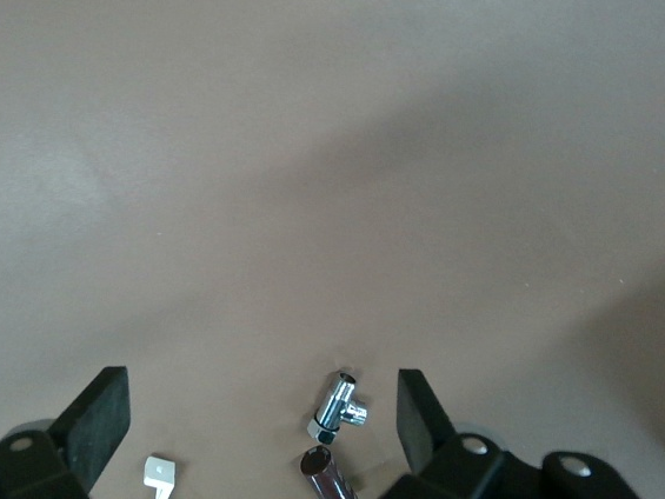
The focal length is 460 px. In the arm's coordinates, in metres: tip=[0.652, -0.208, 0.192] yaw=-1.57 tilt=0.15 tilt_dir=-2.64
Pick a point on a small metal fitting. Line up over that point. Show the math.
Small metal fitting: at (339, 407)
Going straight down, the gripper lands at: (260, 246)
Error right in the image ≈ 0.061 m
Error up in the image ≈ -0.138 m
Image right, in the arm's axes = (cos(yaw), sin(yaw)) = (cos(-1.57), sin(-1.57)) = (0.001, -1.000)
Image up, in the arm's axes = (-sin(yaw), cos(yaw)) = (1.000, 0.001)
Move = error right · image right + error up · image up = 0.061 · (0.001, -1.000) + (-0.138) · (1.000, 0.001) = (-0.138, -0.061) m
New position = tip + move = (0.652, -0.208) + (-0.138, -0.061) = (0.514, -0.269) m
Distance to move = √((-0.138)² + (-0.061)²) = 0.151 m
Lined up to begin with (within 0.02 m)? 0.151 ≥ 0.02, so no
